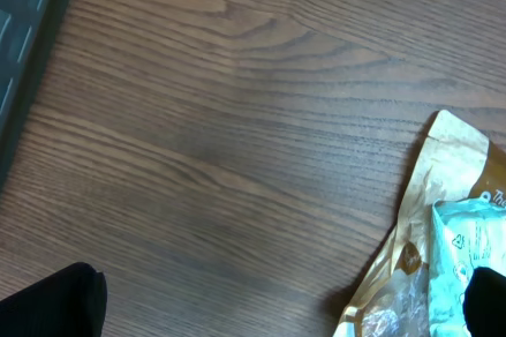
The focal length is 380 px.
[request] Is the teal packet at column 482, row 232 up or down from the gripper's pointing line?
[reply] down
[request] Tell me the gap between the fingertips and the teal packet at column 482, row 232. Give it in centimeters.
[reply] 19.4
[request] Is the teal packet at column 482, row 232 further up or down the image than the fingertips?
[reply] up
